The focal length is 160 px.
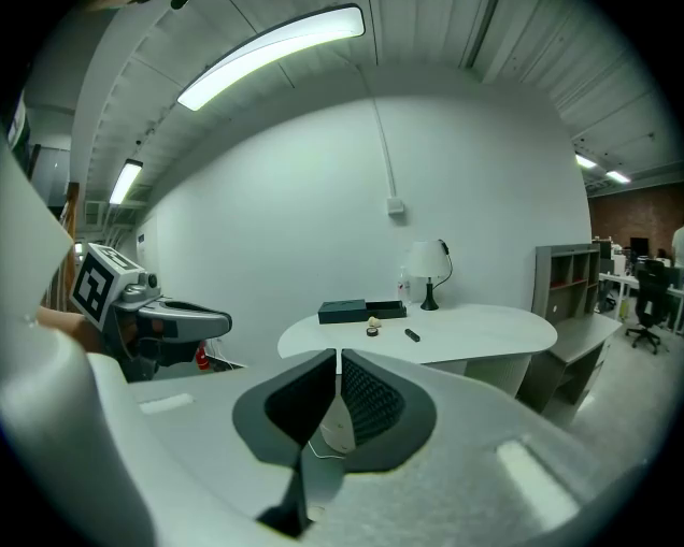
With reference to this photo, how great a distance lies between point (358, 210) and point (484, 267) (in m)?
0.853

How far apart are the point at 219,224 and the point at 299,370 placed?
157.9 cm

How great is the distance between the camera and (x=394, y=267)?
93.3cm

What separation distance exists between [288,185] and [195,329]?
1109mm

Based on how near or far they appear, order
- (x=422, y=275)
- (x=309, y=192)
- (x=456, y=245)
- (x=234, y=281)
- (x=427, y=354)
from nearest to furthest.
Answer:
(x=427, y=354) < (x=422, y=275) < (x=456, y=245) < (x=309, y=192) < (x=234, y=281)

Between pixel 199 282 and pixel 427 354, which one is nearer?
pixel 427 354

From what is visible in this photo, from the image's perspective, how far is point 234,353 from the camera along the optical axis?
132.6cm

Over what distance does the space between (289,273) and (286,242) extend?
214 millimetres

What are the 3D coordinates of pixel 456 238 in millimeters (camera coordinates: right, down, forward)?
(674, -206, 830)

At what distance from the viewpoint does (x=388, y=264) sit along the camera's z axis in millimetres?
938

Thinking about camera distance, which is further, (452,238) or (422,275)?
(452,238)

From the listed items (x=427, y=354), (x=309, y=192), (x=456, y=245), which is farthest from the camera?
(x=309, y=192)

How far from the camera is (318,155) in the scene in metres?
0.925

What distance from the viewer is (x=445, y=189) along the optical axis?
2.635 feet

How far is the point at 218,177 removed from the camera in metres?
1.125

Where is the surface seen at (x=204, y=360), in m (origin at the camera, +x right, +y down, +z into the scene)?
(-1.532, 0.989, 1.371)

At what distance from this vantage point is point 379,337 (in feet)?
2.025

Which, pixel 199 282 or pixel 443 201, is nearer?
pixel 443 201

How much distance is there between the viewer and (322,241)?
100.4 cm

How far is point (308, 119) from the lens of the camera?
0.900 meters

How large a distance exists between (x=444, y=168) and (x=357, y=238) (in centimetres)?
69.9

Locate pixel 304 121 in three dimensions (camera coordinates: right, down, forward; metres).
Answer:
(-0.269, -1.108, 0.906)

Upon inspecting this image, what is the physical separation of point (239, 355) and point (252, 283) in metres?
0.787
